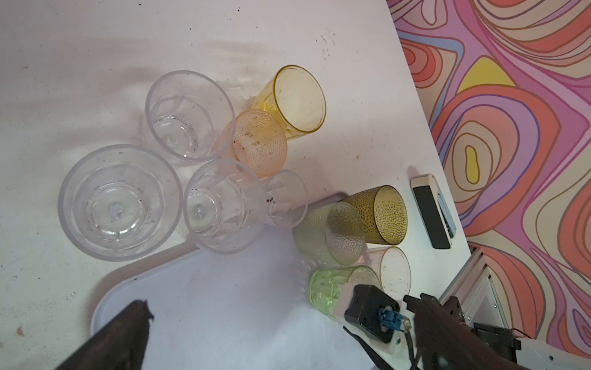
Q1. The spot at pixel (570,309) and the spot at pixel (357,271): which one is nearer to the camera?
A1. The spot at pixel (357,271).

Q2. distance camera the spot at pixel (394,155)
Use inches.
A2. 23.6 inches.

Q3. Between the spot at pixel (58,331) and the spot at pixel (271,35), how much farther out is the latter in inches?
A3. 7.9 inches.

Q4. The spot at pixel (487,70) — depth in inches?
A4. 25.4 inches.

